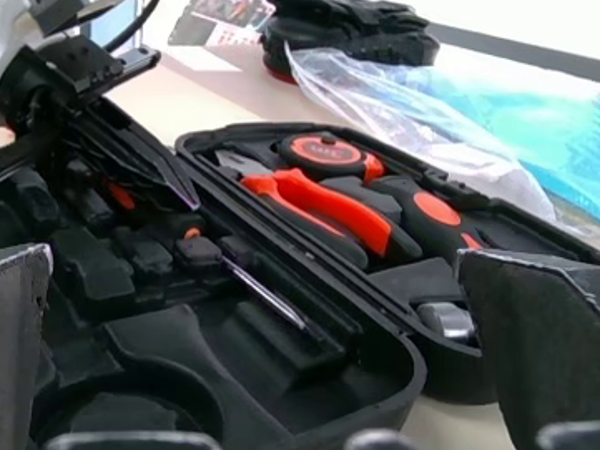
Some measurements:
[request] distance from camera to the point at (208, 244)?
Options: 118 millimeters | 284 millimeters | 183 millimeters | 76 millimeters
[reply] 284 millimeters
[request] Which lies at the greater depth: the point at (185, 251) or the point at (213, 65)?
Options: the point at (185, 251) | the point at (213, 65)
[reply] the point at (213, 65)
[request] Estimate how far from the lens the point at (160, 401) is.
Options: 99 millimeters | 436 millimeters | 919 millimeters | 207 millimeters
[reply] 207 millimeters
